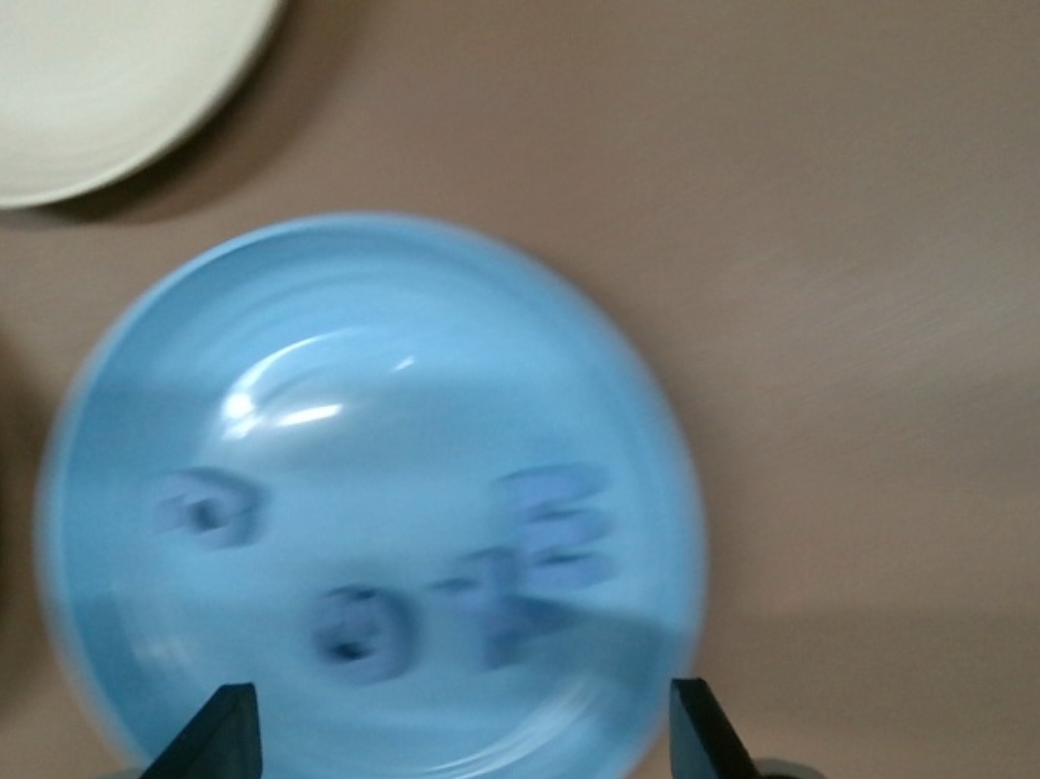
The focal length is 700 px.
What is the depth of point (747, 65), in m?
0.201
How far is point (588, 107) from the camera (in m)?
0.209
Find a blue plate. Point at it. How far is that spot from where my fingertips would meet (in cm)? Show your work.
Where the fingertips would meet: pixel (466, 691), depth ~ 16.4 cm
Blue plate: pixel (369, 478), depth ~ 22.5 cm
Forward = object depth - fingertip depth = 22.5 - 16.4 = 6.1 cm
Right of the fingertips ~ -3.5 cm
Down from the fingertips ~ -4.6 cm
Total distance = sqrt(forward**2 + right**2 + down**2) = sqrt(6.1**2 + (-3.5)**2 + (-4.6)**2) = 8.4 cm
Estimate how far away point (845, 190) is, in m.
0.200
